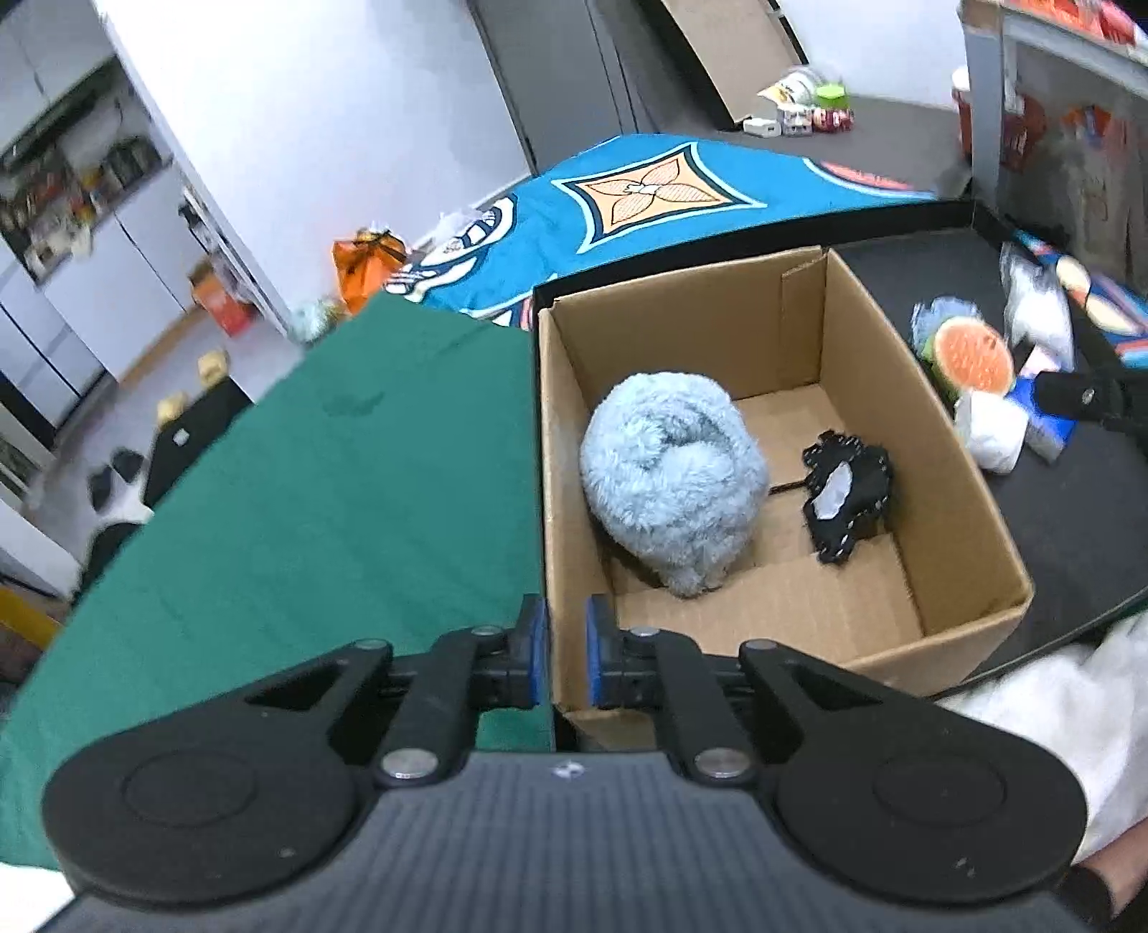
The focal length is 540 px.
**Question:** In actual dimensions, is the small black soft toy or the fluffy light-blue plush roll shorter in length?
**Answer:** the small black soft toy

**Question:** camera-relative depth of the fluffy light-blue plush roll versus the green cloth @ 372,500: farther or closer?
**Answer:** closer

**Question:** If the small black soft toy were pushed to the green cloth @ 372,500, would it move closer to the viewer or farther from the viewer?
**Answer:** farther

